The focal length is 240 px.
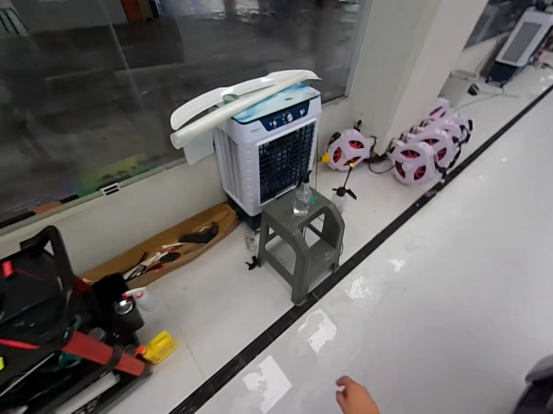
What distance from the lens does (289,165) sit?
5.520 feet

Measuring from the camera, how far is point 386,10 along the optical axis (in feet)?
6.32

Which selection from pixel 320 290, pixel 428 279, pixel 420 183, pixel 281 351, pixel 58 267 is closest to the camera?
pixel 58 267

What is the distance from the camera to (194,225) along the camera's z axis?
1.97 meters

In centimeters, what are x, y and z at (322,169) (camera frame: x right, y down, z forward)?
(47.9, -39.6, 250.7)

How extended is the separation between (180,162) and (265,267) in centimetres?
97.0

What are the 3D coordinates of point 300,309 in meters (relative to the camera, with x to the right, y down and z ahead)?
(0.163, 0.687, 1.612)

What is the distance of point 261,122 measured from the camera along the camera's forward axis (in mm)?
1288

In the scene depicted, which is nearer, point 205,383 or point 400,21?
point 205,383

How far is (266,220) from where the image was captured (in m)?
1.45

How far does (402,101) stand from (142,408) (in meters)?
2.95

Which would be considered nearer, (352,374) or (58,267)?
(58,267)

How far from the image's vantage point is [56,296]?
78.1cm

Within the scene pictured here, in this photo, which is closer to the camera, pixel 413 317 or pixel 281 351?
pixel 281 351

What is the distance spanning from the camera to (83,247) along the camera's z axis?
4.860 ft

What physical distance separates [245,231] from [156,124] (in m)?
1.14

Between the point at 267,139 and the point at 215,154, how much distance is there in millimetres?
490

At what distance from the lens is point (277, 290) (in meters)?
1.70

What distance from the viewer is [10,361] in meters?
0.67

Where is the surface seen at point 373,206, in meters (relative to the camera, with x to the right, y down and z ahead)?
(0.930, -0.002, 2.294)

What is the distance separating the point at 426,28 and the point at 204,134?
6.289 ft

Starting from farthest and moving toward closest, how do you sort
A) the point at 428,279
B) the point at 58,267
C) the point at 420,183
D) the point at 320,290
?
the point at 420,183 > the point at 428,279 > the point at 320,290 > the point at 58,267

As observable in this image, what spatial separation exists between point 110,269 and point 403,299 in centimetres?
219.5
